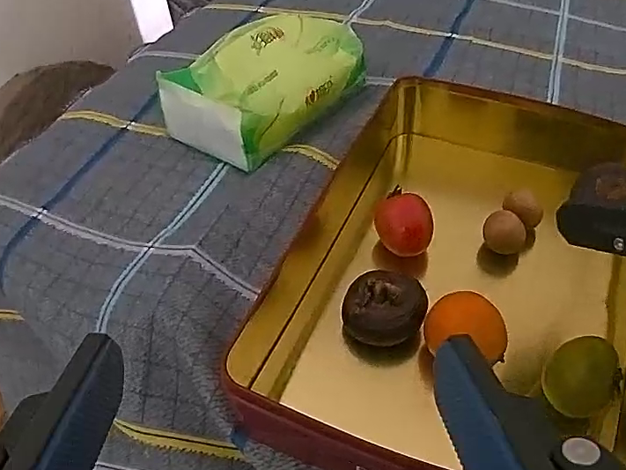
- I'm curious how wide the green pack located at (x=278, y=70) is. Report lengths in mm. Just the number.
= 84
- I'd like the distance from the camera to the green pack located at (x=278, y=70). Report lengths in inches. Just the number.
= 14.2
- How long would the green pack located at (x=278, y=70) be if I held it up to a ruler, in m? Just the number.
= 0.155
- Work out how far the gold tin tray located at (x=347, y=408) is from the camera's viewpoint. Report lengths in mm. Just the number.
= 239
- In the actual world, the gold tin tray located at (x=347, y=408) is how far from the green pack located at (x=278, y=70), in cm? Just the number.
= 22.4
